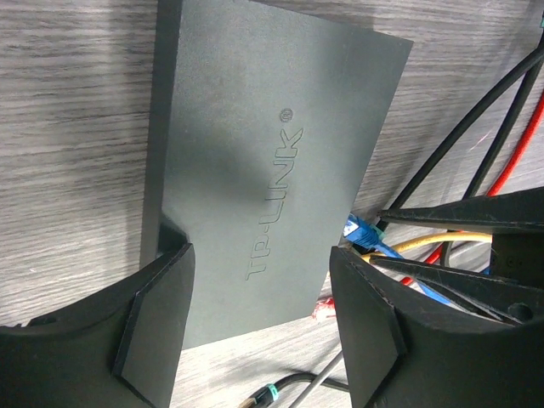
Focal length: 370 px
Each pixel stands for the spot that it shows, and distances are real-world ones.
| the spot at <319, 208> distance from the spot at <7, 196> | 5.0 in |
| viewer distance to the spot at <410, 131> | 8.7 in |
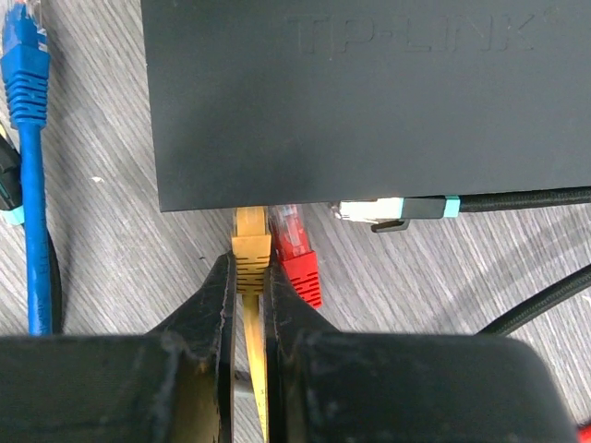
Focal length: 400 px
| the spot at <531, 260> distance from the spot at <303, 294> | 4.1 in |
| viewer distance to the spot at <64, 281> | 5.5 in |
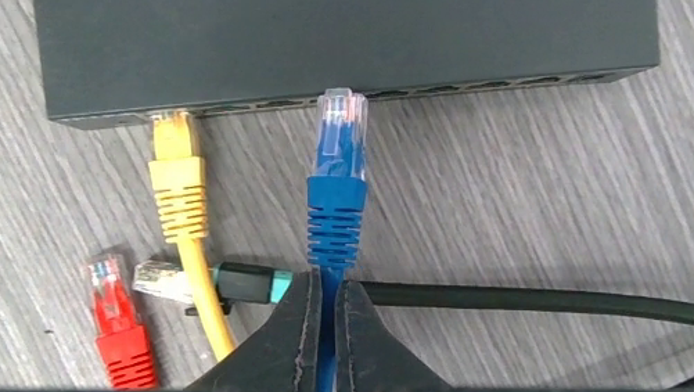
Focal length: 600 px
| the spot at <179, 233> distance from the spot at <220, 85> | 1.6 in |
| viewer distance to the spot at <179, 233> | 6.3 in |
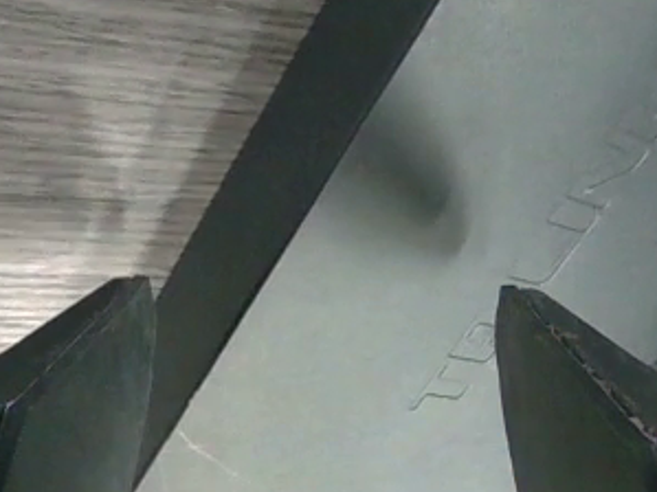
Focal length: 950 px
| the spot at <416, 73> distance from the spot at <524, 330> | 1.5 in |
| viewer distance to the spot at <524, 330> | 4.9 in |
